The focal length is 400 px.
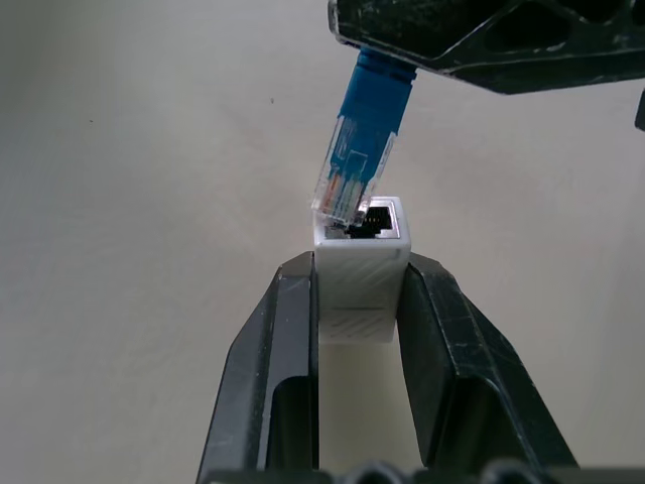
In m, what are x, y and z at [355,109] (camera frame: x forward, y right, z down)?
(0.074, 0.006, -0.025)

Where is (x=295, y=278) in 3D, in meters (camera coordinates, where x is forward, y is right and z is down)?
(0.080, -0.005, 0.007)

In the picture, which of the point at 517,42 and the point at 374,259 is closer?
the point at 517,42

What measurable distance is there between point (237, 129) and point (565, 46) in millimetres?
102

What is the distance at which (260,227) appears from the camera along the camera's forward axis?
0.12 metres

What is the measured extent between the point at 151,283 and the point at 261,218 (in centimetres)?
3.7

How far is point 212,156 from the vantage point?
0.426ft

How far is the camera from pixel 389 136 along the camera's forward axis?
7.5 centimetres

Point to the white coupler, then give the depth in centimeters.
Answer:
[361, 272], 8.7 centimeters

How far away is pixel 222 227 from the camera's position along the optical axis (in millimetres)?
120

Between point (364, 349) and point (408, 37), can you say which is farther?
point (364, 349)

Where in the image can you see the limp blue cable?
[372, 112]

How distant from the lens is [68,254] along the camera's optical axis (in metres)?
0.11

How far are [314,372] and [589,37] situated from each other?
67mm

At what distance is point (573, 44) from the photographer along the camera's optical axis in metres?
0.06

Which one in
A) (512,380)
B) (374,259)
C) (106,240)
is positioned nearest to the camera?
(512,380)

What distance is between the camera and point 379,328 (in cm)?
9.7

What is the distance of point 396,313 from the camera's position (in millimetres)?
94

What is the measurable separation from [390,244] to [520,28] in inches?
1.73
